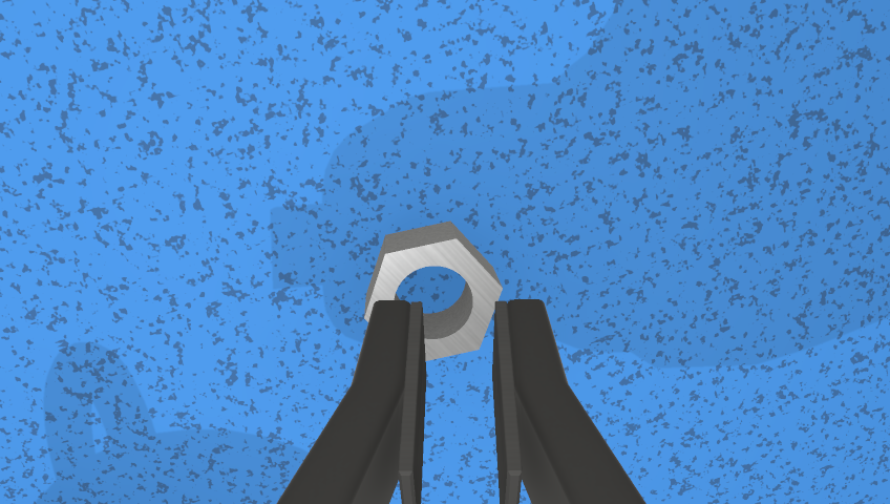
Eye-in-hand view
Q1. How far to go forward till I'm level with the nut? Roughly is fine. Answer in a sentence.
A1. The nut lies ahead of the gripper tips, along the gripper axis, by 0.01 m.

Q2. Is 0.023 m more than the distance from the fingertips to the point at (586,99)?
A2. no

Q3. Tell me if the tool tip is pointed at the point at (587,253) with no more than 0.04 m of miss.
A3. yes

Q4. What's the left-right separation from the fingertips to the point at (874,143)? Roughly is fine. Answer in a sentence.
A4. For the fingers to line up with the point at (874,143), the hand should shift 0.09 m to the right.

